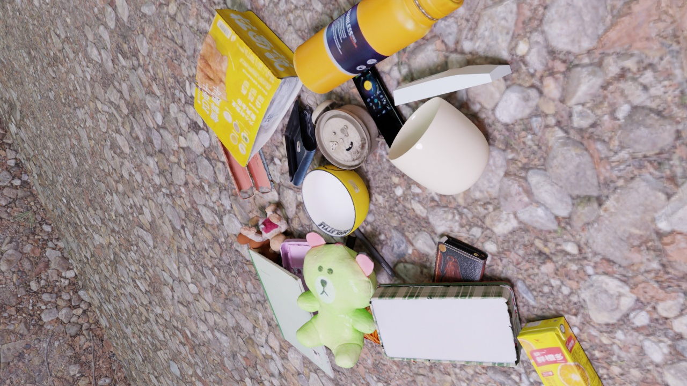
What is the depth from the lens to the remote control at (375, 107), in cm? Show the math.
Edges: (362, 72), (397, 134)
Physical span parallel to the image plane ≈ 10.1 cm
Apparent span = √((397 - 362)² + (134 - 72)²) = 71 px
Focal length ≈ 490 px
Depth = focal length × physical span / apparent span = 490 × 10.1 / 71 = 69.7 cm
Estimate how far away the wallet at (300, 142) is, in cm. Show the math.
Edges: (294, 101), (304, 178)
Physical span parallel to the image plane ≈ 12.6 cm
Apparent span = √((304 - 294)² + (178 - 101)²) = 78 px
Depth = focal length × physical span / apparent span = 490 × 12.6 / 78 = 79.2 cm
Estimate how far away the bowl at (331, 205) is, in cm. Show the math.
Edges: (332, 165), (332, 236)
Physical span parallel to the image plane ≈ 11.5 cm
Apparent span = 236 - 165 = 71 px
Depth = focal length × physical span / apparent span = 490 × 11.5 / 71 = 79.4 cm
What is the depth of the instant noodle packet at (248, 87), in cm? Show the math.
Edges: (217, 9), (245, 165)
Physical span parallel to the image plane ≈ 26.9 cm
Apparent span = √((245 - 217)² + (165 - 9)²) = 158 px
Depth = focal length × physical span / apparent span = 490 × 26.9 / 158 = 83.4 cm
